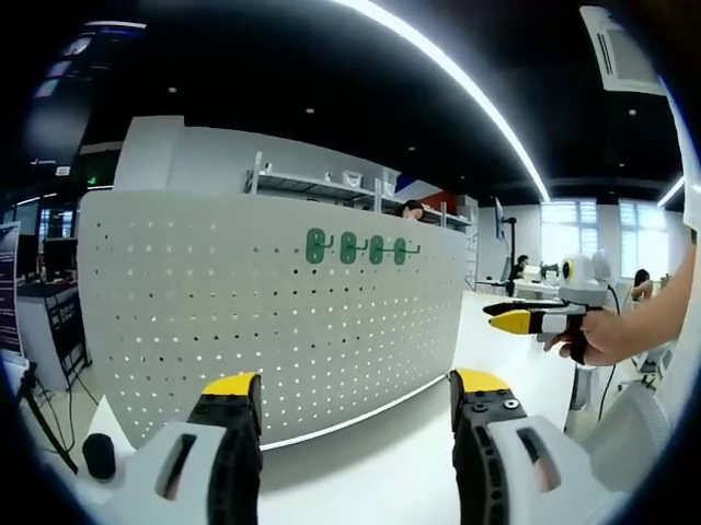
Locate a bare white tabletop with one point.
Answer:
[383, 470]

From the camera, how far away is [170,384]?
189 mm

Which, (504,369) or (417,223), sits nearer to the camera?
(417,223)

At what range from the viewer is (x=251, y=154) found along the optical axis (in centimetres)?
241.2

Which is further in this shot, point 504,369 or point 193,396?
point 504,369

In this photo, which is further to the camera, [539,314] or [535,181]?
[535,181]

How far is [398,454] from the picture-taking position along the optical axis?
0.27 metres

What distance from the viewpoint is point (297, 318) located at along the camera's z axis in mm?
287

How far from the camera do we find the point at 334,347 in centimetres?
32.3

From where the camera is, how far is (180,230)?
196 millimetres

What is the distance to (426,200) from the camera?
432.3 centimetres

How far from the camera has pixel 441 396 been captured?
1.434 ft

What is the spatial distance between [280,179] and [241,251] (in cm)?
223.7

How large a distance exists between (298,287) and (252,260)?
68 mm

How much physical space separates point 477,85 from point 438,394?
2.36 metres

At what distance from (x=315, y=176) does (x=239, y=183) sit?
41.01 inches

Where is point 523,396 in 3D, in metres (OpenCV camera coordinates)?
(0.401, 0.306, 0.373)

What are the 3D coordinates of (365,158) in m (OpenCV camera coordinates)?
(0.185, -1.725, 3.382)
